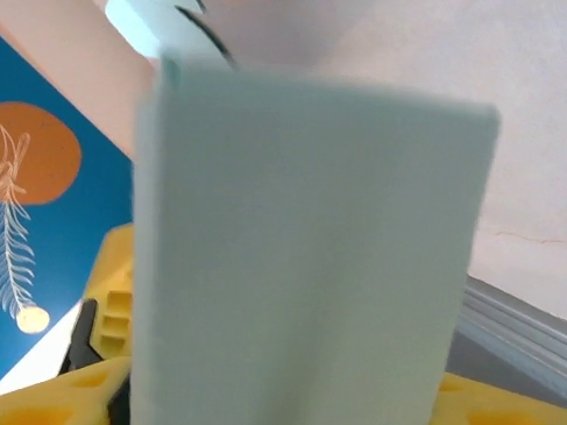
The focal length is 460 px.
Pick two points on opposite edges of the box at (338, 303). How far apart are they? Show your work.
Real size: about 4.2 cm
Edges: (135, 267), (454, 324)
Size in pixels = sqrt((454 - 135)^2 + (324 - 267)^2) = 324 px
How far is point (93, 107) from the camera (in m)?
0.714
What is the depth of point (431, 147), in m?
0.053
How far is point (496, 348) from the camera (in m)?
0.356
